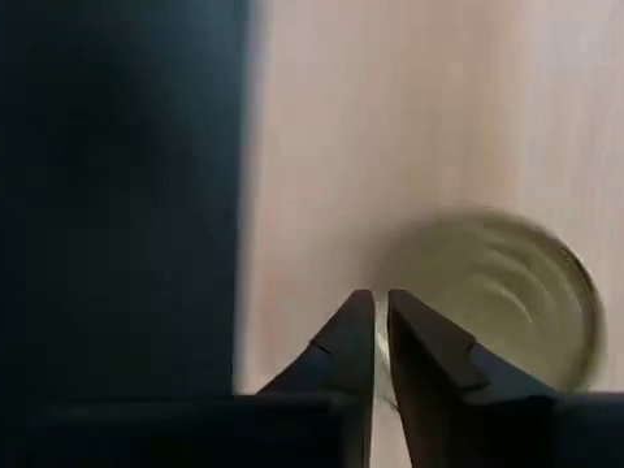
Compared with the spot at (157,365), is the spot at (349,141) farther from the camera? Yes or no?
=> no
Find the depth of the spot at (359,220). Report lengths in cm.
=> 18.6 centimetres
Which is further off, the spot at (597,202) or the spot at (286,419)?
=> the spot at (597,202)
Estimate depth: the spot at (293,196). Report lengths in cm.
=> 19.1 centimetres
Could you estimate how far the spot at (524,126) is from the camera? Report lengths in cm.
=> 16.9 centimetres
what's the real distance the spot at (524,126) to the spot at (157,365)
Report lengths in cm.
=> 20.0 centimetres
